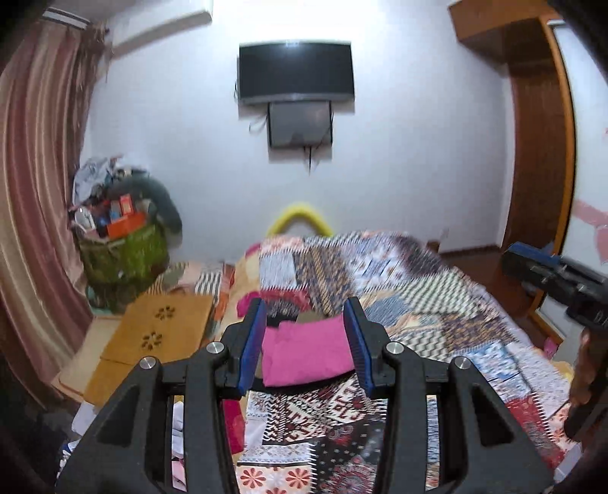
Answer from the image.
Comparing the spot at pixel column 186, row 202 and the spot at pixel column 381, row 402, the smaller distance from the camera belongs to the spot at pixel column 381, row 402.
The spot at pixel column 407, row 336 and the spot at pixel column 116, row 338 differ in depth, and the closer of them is the spot at pixel column 407, row 336.
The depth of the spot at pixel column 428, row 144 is 1.483 meters.
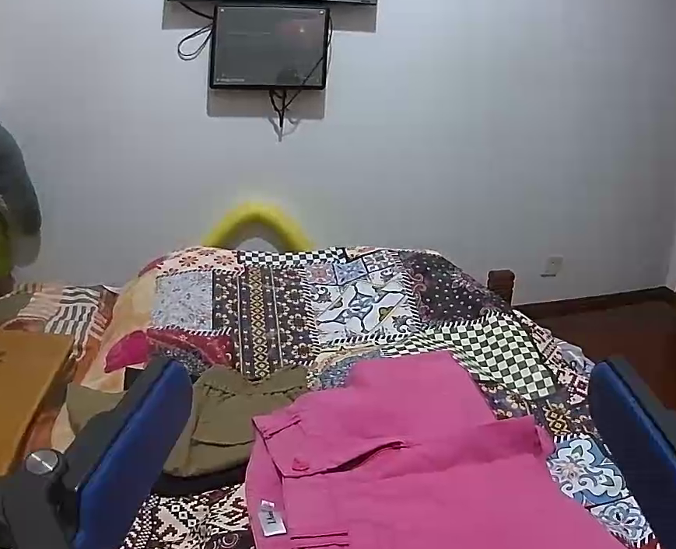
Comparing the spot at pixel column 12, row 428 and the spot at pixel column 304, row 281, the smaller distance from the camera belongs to the spot at pixel column 12, row 428.
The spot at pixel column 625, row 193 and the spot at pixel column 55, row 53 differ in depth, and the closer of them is the spot at pixel column 55, row 53.
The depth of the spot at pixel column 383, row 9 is 1.518 meters.
